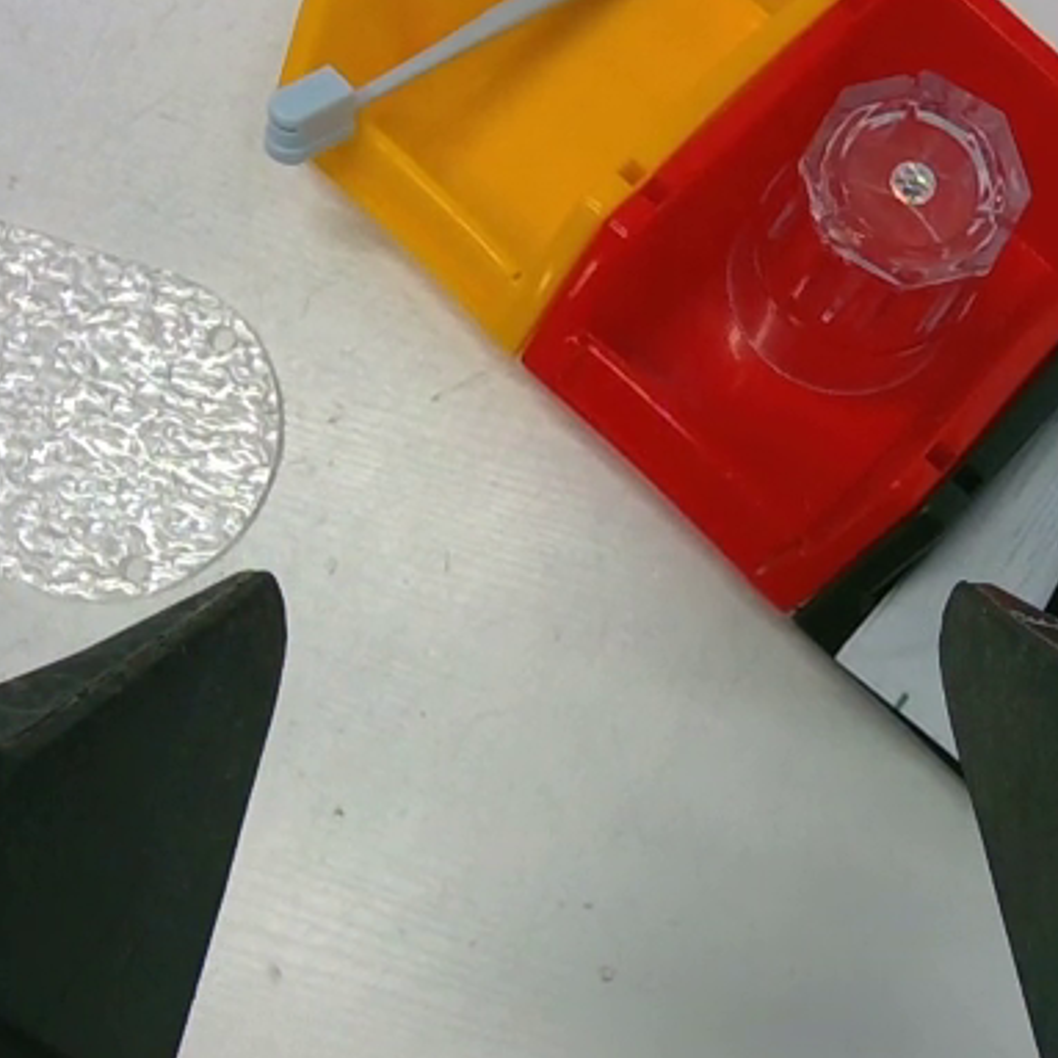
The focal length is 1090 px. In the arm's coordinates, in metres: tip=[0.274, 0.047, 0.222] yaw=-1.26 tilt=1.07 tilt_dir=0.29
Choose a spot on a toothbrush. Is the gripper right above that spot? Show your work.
Toothbrush: pixel (313, 114)
Going straight down, the gripper lands at: (592, 654)
Gap right in the image ≈ -0.088 m
Gap up in the image ≈ 0.158 m
Image right, in the arm's axes = (cos(yaw), sin(yaw)) = (cos(-1.26), sin(-1.26)) = (0.306, -0.952)
Image up, in the arm's axes = (-sin(yaw), cos(yaw)) = (0.952, 0.306)
Move = gap right × image right + gap up × image up = -0.088 × (0.306, -0.952) + 0.158 × (0.952, 0.306) = (0.123, 0.132) m
Target = tip + move = (0.274, 0.047) + (0.123, 0.132) = (0.397, 0.179) m
Length of the move = √(0.123² + 0.132²) = 0.180 m
Lined up (within 0.02 m)? 0.180 ≥ 0.02, so no
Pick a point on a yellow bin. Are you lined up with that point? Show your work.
Yellow bin: pixel (490, 167)
Going straight down, the gripper lands at: (592, 654)
Gap right in the image ≈ -0.040 m
Gap up in the image ≈ 0.176 m
Image right, in the arm's axes = (cos(yaw), sin(yaw)) = (cos(-1.26), sin(-1.26)) = (0.306, -0.952)
Image up, in the arm's axes = (-sin(yaw), cos(yaw)) = (0.952, 0.306)
Move = gap right × image right + gap up × image up = -0.040 × (0.306, -0.952) + 0.176 × (0.952, 0.306) = (0.155, 0.092) m
Target = tip + move = (0.274, 0.047) + (0.155, 0.092) = (0.429, 0.139) m
Length of the move = √(0.155² + 0.092²) = 0.180 m
Lined up (within 0.02 m)? 0.180 ≥ 0.02, so no
